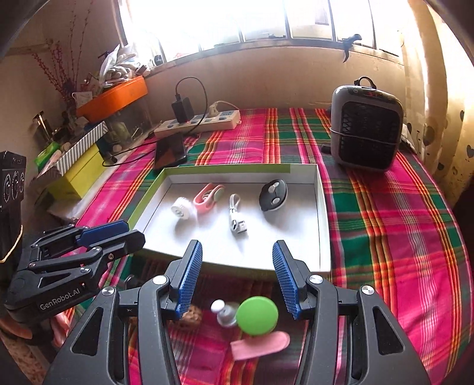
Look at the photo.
Prompt: If someone denied that the pink clip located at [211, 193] is nearer the camera than the green round cap located at [257, 314], would they be right or wrong? Return JSON.
Response: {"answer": "right"}

Prompt: In OpenGL-style texture coordinates with v = 0 at the bottom of the image, which has the smaller v, the pink clip or the green round cap located at [257, 314]? Return JSON.
Response: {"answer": "the green round cap"}

Prompt: If the robot must leave behind whichever item appears nearer the bottom of the photo, which of the green round cap located at [257, 314] or the pink clip does it take? Return JSON.
Response: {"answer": "the pink clip"}

